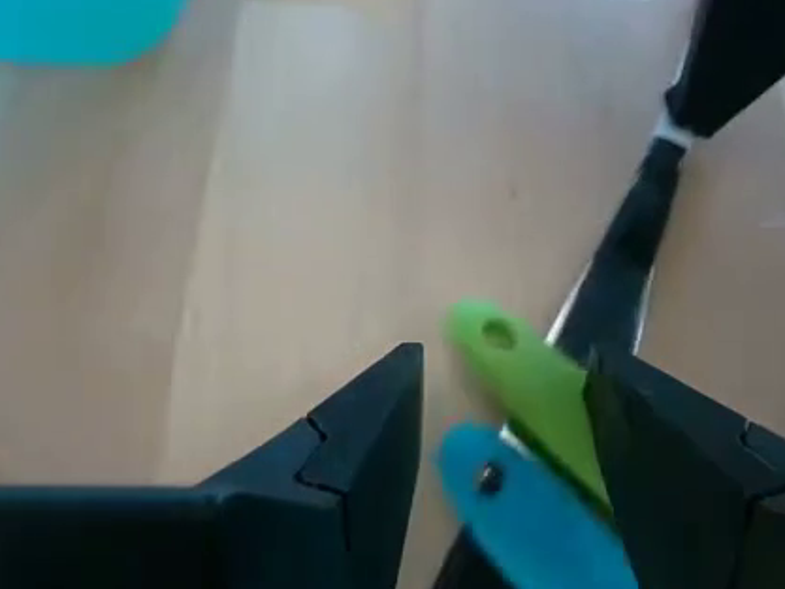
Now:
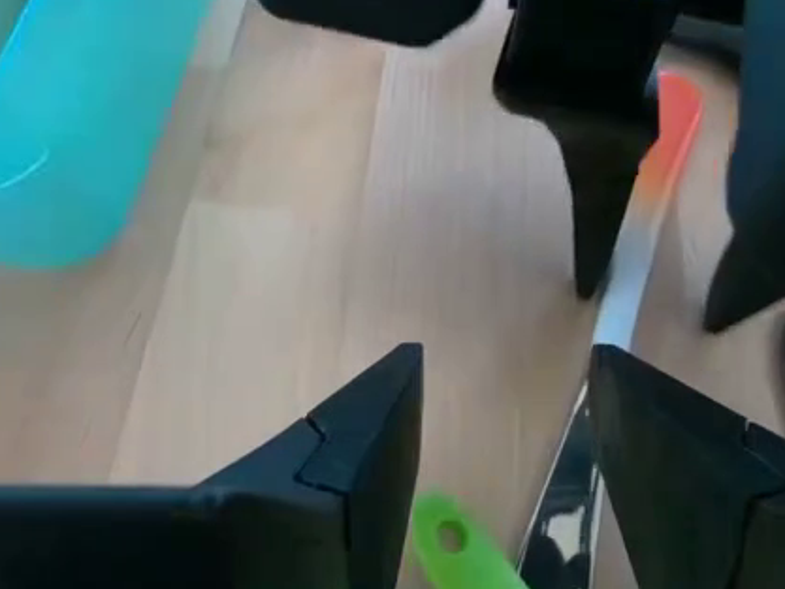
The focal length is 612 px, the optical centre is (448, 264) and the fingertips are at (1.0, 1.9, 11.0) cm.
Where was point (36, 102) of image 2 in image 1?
out of view
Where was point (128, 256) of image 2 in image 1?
[180, 65]
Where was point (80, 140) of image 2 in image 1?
out of view
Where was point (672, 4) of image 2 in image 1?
out of view
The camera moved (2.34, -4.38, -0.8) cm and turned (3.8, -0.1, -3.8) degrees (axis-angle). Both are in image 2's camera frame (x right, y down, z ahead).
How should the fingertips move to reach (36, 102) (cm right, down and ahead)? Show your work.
Match in image 1: out of view, so can't triangulate
Depth by eye ≈ 11.4 cm
Right of the camera ≈ -7.8 cm
Down from the camera ≈ -3.1 cm
Offset = (right, down, depth) − fingertips = (-7.8, -3.1, 11.4) − (1.0, 1.9, 11.0) = (-8.8, -5.0, 0.4) cm
Would the fingertips close on that exact spot? no
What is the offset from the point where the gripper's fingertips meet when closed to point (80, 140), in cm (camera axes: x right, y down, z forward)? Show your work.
Match in image 1: out of view, so can't triangulate
Depth by eye ≈ 13.2 cm
Right of the camera = (x − centre x) × depth / focal length = (80 − 448) × 13.2 / 612 = -7.9 cm
Down from the camera = (y − centre y) × depth / focal length = (140 − 264) × 13.2 / 612 = -2.7 cm
Offset = (right, down, depth) − fingertips = (-7.9, -2.7, 13.2) − (1.0, 1.9, 11.0) = (-8.9, -4.6, 2.2) cm
Would the fingertips close on that exact spot? no
